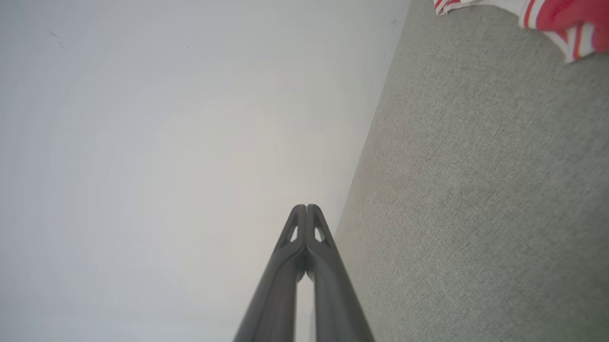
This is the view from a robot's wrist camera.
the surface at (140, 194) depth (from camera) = 585 millimeters
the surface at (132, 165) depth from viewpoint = 548 millimeters
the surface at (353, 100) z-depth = 539 millimeters
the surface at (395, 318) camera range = 227 millimeters
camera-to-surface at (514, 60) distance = 141 millimeters
